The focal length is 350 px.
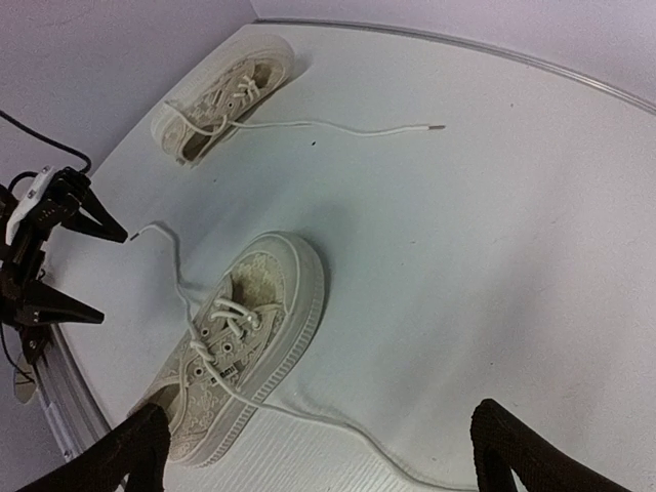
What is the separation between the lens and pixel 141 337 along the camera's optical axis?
38.0 centimetres

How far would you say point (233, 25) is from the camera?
71.8cm

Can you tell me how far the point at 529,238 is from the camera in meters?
0.292

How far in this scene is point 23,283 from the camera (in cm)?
22.6

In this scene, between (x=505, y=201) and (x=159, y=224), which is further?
(x=159, y=224)

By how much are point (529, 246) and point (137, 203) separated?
1.735 ft

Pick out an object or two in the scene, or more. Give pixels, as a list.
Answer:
- lace (338, 127)

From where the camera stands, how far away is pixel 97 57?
525 mm

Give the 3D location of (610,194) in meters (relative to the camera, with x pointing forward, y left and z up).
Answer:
(0.278, -0.300, 0.054)

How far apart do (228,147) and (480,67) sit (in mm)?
378

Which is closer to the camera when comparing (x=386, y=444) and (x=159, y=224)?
(x=386, y=444)

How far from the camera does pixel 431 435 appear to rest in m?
0.246

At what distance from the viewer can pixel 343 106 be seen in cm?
45.1

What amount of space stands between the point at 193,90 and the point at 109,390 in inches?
16.49

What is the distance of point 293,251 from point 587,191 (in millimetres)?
305

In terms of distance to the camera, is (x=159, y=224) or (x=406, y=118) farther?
(x=159, y=224)

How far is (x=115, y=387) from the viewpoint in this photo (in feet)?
1.178

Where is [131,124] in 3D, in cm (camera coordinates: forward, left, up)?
(65.1, 40.2, 26.0)
